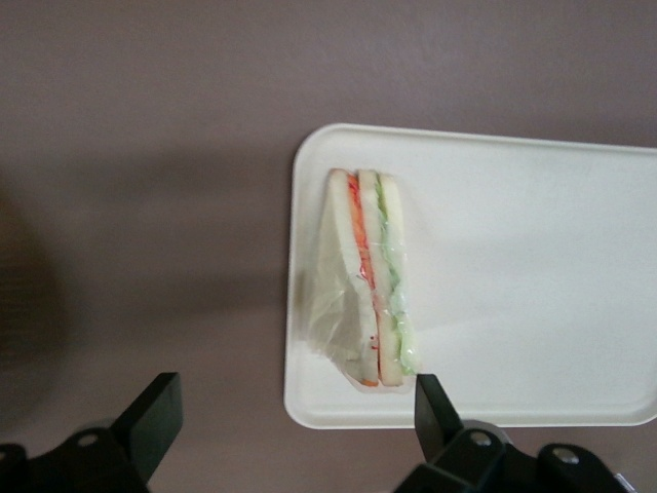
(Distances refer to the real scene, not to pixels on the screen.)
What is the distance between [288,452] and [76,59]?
14.16 inches

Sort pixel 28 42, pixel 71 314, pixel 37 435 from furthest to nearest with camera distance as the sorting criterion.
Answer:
pixel 37 435, pixel 71 314, pixel 28 42

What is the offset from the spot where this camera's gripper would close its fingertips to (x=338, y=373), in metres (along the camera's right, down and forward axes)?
(0.018, 0.054, 0.185)

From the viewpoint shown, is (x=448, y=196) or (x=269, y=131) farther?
(x=448, y=196)

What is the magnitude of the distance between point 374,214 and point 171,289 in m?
0.169

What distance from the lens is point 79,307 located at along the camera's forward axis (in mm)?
311

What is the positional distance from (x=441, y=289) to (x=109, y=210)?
0.870 ft

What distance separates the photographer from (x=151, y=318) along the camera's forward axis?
1.048 feet

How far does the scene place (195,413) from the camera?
13.88 inches

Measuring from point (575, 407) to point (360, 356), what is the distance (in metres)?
0.290

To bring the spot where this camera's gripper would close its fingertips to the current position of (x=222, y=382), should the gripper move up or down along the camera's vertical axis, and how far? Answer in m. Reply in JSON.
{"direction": "down", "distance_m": 0.061}

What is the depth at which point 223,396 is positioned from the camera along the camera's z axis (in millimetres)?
350

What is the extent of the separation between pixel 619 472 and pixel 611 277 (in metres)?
0.238

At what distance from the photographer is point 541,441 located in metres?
0.400

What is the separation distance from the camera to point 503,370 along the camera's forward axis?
365 mm

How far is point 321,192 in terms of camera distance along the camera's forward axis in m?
0.298

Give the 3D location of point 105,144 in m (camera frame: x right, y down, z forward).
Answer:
(-0.157, -0.075, 0.275)

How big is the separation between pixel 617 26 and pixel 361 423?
371mm

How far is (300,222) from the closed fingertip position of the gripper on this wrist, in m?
0.158

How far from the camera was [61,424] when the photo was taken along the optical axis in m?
0.344

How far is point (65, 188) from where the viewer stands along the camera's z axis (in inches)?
11.10

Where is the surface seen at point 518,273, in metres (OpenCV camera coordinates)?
(0.158, 0.018, 0.334)

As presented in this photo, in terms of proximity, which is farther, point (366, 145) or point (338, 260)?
point (366, 145)

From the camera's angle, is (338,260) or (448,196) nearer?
(338,260)

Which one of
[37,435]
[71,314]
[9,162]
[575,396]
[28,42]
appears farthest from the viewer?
[575,396]

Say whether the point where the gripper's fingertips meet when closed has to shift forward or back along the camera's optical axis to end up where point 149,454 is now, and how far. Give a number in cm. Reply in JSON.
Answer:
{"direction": "back", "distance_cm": 4.2}

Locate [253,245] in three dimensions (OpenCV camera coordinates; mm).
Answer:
(-61, -5, 308)
